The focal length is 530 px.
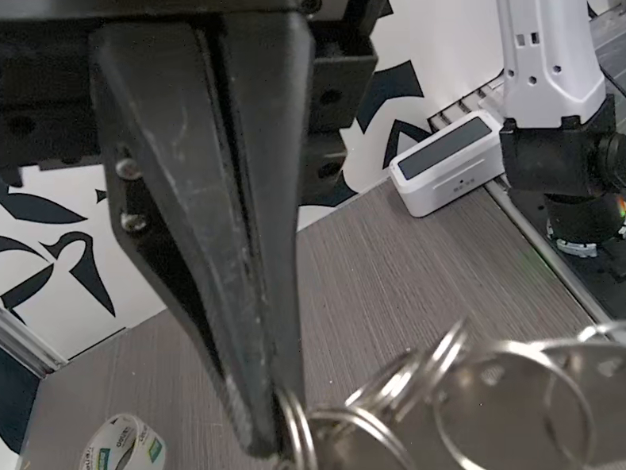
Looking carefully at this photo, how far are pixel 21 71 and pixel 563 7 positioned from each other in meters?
0.38

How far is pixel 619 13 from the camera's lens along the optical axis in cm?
73.6

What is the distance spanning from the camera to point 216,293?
0.322ft

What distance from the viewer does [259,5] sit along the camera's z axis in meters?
0.11

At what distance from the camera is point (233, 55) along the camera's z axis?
0.11 m

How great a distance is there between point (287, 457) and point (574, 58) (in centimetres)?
39.3

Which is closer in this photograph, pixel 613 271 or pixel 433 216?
pixel 613 271

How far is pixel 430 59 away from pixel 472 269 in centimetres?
31.0

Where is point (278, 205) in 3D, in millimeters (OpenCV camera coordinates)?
(-7, -5, 105)

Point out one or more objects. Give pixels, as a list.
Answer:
- keyring (298, 448)

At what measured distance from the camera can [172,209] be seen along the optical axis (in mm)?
100

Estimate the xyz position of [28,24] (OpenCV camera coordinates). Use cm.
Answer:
(-5.4, -3.7, 9.8)

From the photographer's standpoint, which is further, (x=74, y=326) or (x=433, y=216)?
(x=74, y=326)

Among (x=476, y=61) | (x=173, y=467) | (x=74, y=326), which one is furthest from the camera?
(x=74, y=326)

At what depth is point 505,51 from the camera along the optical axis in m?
0.42

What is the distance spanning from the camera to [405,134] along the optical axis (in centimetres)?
79.6

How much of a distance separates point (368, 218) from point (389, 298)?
14.0 cm

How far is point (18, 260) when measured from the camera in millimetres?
778
